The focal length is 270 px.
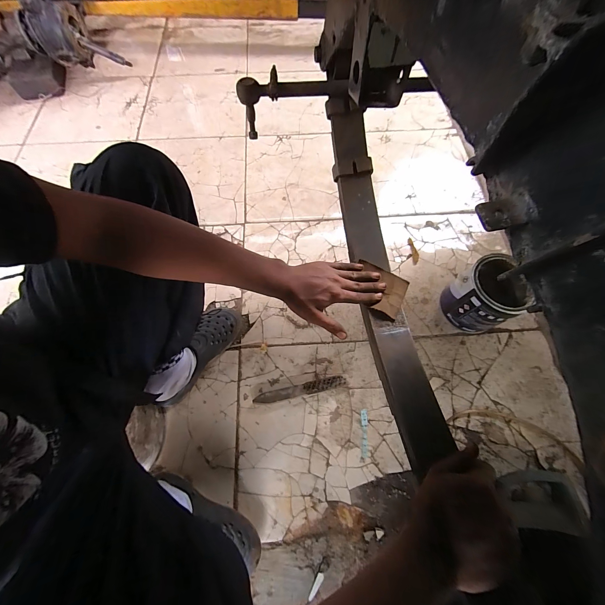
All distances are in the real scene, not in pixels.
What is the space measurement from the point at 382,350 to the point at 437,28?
378 mm

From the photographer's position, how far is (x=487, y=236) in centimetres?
79.3

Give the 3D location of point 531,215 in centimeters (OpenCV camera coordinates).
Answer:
(13.3, -5.0, 15.4)

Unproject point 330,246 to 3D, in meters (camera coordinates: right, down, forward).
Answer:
(0.086, -0.171, 0.804)

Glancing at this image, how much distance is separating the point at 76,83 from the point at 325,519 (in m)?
1.604

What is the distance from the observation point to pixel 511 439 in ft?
1.927

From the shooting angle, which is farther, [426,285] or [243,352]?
[426,285]

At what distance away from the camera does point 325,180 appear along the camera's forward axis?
88.6 centimetres

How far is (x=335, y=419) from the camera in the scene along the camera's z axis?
624 millimetres

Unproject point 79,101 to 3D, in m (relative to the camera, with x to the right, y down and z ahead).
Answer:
(-0.801, -0.723, 0.955)

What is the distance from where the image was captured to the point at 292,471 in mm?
580

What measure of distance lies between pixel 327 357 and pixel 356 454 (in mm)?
224

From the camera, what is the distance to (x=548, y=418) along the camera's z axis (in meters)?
0.600

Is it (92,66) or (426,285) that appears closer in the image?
(426,285)

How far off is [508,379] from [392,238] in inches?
18.69

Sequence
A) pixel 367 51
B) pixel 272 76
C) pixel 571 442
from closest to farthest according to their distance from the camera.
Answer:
pixel 367 51
pixel 272 76
pixel 571 442

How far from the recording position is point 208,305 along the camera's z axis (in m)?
0.730

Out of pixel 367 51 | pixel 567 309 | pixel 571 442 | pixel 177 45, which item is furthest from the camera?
pixel 177 45

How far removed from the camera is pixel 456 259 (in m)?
0.769

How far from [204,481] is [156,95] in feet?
4.273

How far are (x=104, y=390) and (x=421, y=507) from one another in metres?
0.430

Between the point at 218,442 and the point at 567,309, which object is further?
the point at 218,442

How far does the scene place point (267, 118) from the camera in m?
0.976
